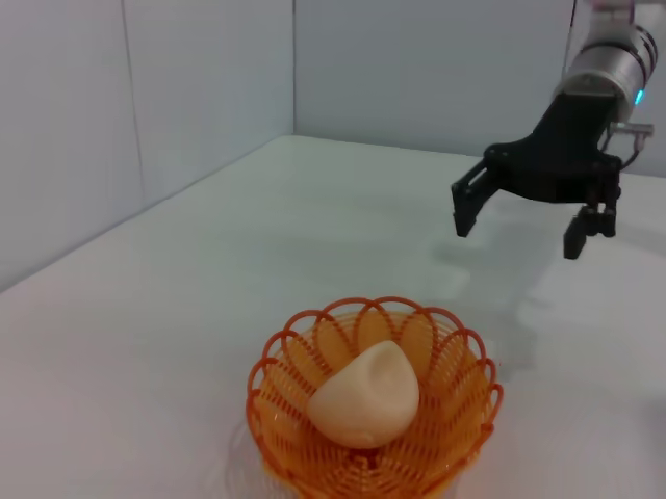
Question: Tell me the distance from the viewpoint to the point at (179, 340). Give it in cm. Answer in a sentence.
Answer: The point at (179, 340) has a depth from the camera of 49.0 centimetres.

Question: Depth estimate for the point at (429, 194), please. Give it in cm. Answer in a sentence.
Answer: The point at (429, 194) appears at a camera distance of 77.4 centimetres.

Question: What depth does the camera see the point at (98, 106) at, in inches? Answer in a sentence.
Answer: The distance between the lens and the point at (98, 106) is 23.8 inches.

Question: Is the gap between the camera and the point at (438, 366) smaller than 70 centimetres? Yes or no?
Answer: yes

